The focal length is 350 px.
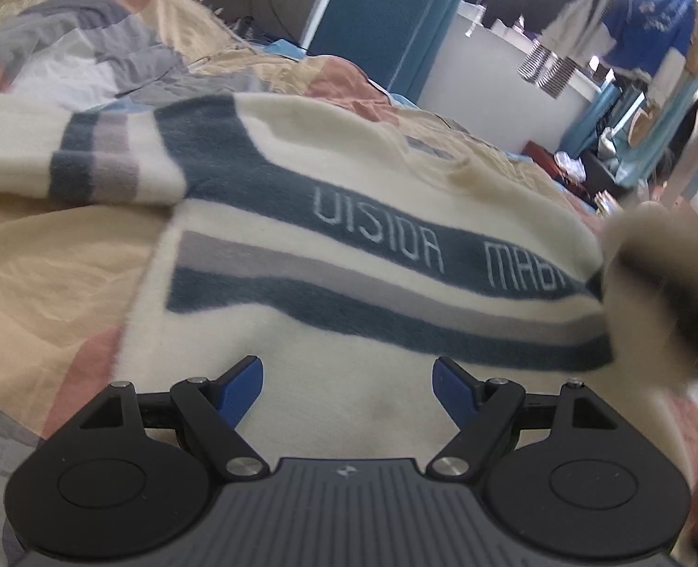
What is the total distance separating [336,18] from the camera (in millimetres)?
1058

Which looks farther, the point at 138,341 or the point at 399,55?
the point at 399,55

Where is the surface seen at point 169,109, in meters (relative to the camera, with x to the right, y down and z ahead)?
(-0.183, -0.177, 0.294)

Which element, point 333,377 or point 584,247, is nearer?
point 333,377

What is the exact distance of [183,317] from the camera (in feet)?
0.546

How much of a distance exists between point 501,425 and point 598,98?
8.347ft

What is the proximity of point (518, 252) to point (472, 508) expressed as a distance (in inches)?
14.58

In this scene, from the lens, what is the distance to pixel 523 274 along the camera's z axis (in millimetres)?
348

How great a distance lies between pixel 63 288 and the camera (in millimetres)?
160

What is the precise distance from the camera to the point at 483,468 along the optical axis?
62mm

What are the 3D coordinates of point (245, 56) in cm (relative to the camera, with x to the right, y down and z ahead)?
(-18.9, -41.2, 52.4)

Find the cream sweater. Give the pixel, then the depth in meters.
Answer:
[349, 250], 0.261 meters

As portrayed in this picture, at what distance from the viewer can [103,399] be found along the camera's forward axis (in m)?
0.076

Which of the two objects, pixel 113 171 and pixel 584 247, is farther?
pixel 584 247

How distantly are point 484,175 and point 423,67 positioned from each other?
1.802 meters

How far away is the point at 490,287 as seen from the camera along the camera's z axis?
0.328m

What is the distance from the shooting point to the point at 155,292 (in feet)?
0.558

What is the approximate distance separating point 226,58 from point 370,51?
2.778 feet
